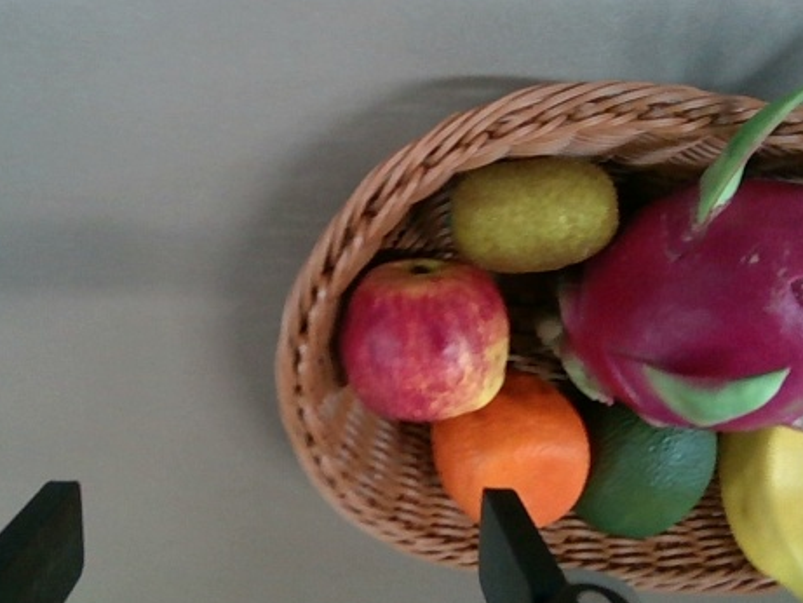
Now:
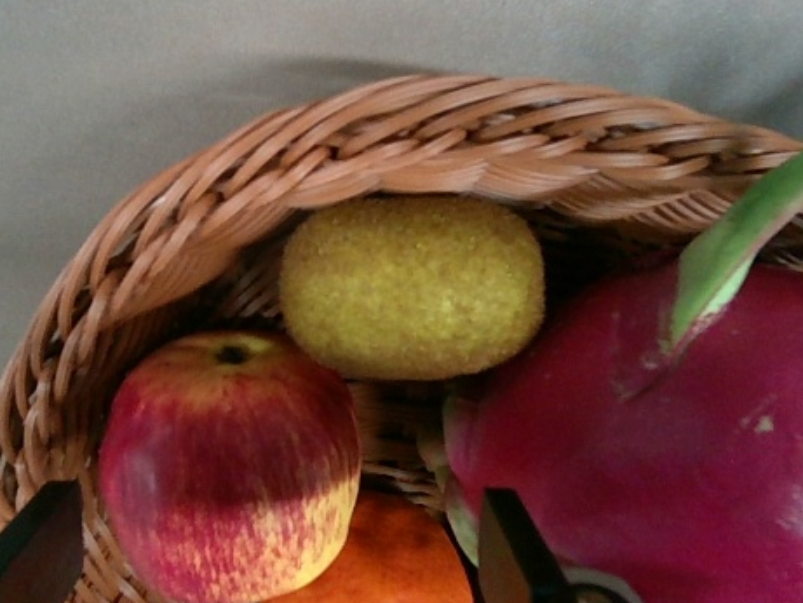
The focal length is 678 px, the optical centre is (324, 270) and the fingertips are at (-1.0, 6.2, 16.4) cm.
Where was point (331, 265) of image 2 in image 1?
[491, 201]
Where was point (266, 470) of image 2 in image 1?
[461, 328]
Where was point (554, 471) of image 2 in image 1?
[633, 310]
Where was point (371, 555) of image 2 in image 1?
[514, 398]
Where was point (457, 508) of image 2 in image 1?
[570, 359]
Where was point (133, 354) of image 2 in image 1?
[356, 276]
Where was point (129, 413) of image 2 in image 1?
[369, 305]
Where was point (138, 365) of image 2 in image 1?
[361, 281]
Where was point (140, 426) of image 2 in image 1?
[379, 310]
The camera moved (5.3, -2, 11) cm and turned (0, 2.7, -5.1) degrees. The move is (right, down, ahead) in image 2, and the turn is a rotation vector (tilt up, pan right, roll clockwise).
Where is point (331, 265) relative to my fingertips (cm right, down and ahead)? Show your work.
Same point in image 1: (491, 201)
Lens distortion: small
Corrected for the turn = (491, 201) rotated by (0, -2.7, 5.1) degrees = (463, 215)
Shift in x = 463 - 331 = 132 px
Pixels from centre = 463 - 324 = 139 px
Depth = (focal length * move right - pixels from centre * move ahead) / shift = (678 * 5.3 - 139 * 11) / 132 = (3593.4 - 1529) / 132 = 2064.4 / 132 = 15.6 cm
Right of the camera = (x - centre x) * depth / focal length = (331 - 324) * 15.6 / 678 = 0.2 cm
Down from the camera = (y - centre y) * depth / focal length = (265 - 270) * 15.6 / 678 = -0.1 cm
From the fingertips = (right, down, depth) - fingertips = (0.2, -0.1, 15.6) - (-1.0, 6.2, 16.4) = (1.2, -6.3, -0.8) cm
Would the fingertips close on that exact spot? no
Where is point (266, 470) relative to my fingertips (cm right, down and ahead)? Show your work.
Same point in image 1: (461, 328)
Lens distortion: small
Corrected for the turn = (461, 328) rotated by (0, -2.7, 5.1) degrees = (422, 338)
Shift in x = 422 - 266 = 156 px
Pixels from centre = 422 - 324 = 98 px
Depth = (focal length * move right - pixels from centre * move ahead) / shift = (678 * 5.3 - 98 * 11) / 156 = (3593.4 - 1078) / 156 = 2515.4 / 156 = 16.1 cm
Right of the camera = (x - centre x) * depth / focal length = (266 - 324) * 16.1 / 678 = -1.4 cm
Down from the camera = (y - centre y) * depth / focal length = (470 - 270) * 16.1 / 678 = 4.7 cm
From the fingertips = (right, down, depth) - fingertips = (-1.4, 4.7, 16.1) - (-1.0, 6.2, 16.4) = (-0.4, -1.5, -0.3) cm
Would the fingertips close on that exact spot? maybe
